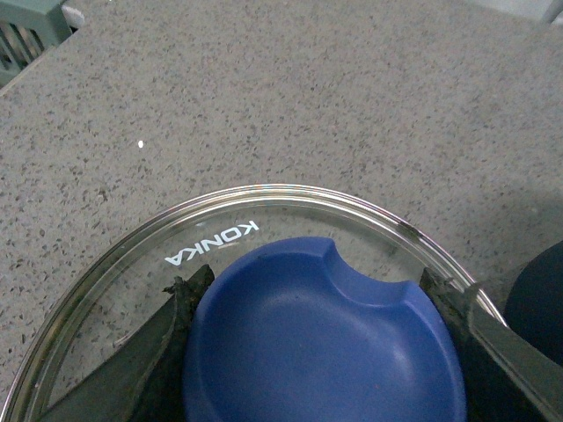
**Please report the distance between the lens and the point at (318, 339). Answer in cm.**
8.1 cm.

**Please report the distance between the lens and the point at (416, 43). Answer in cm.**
27.9 cm.

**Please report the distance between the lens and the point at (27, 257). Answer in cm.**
14.8 cm.

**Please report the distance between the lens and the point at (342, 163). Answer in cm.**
19.7 cm.

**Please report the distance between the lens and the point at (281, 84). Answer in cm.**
23.0 cm.

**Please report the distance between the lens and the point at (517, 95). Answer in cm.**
25.5 cm.

